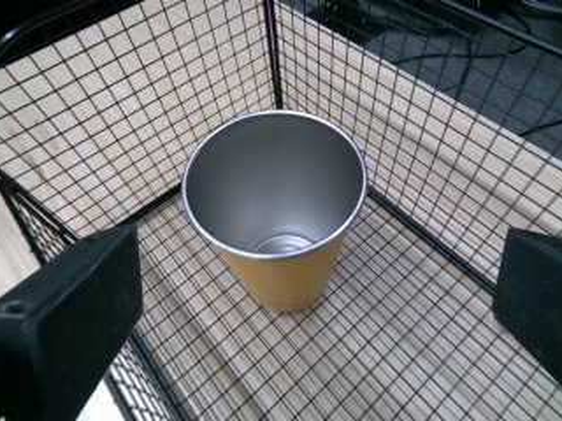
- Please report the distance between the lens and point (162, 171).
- 33.9 centimetres
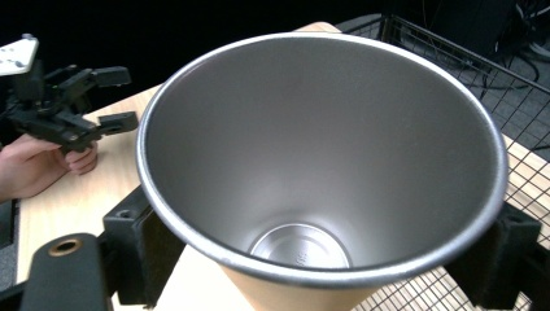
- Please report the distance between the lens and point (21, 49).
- 29.0 centimetres
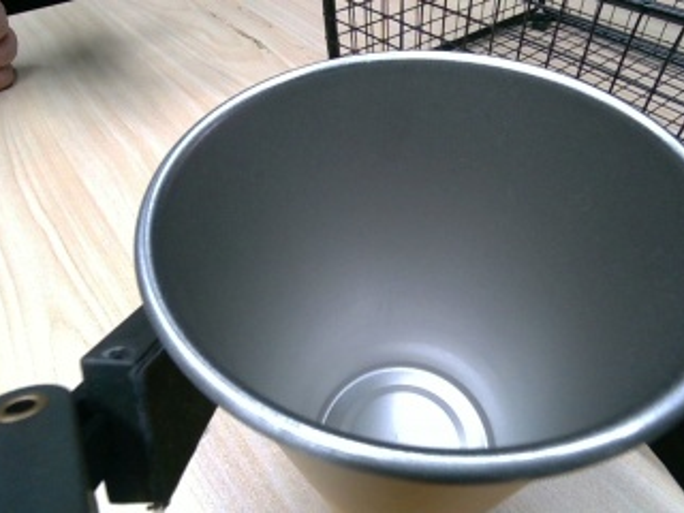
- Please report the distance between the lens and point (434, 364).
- 13.4 centimetres
